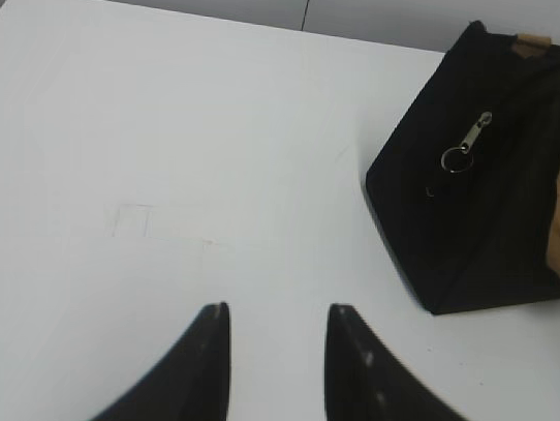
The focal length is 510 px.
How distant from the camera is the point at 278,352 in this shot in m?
0.389

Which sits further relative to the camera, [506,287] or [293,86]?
[293,86]

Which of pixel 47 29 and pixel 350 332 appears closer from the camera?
pixel 350 332

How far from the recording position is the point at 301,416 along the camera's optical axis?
0.359 metres

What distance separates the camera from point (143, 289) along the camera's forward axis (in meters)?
0.409

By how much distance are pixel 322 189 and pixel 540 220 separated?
208 mm

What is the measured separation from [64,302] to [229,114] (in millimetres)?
285

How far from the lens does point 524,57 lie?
34.8 cm

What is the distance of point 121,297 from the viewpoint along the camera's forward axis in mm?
401

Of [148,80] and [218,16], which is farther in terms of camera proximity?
[218,16]

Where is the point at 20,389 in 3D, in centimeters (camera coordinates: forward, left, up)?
(34.3, 17.5, -12.0)

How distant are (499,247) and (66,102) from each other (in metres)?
0.453

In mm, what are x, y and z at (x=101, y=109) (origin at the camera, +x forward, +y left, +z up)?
(552, 195, 111)

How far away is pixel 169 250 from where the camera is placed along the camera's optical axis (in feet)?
1.435

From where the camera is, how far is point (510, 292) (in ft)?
1.393

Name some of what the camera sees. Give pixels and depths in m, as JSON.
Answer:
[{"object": "bag", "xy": [486, 221], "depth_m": 0.371}]

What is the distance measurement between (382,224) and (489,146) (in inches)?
5.72

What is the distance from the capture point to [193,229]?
45.8 cm
